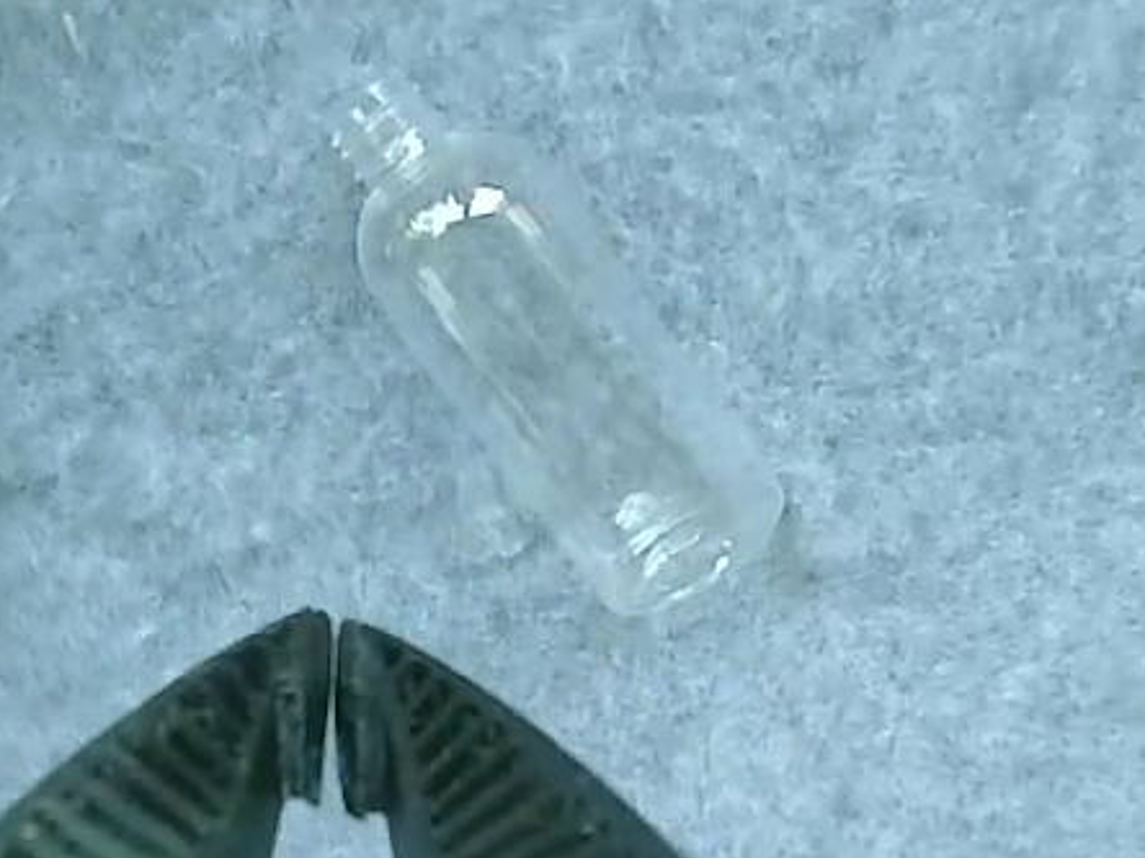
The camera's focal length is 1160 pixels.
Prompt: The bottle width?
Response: around 1.8 inches

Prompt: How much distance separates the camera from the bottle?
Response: around 9.5 inches

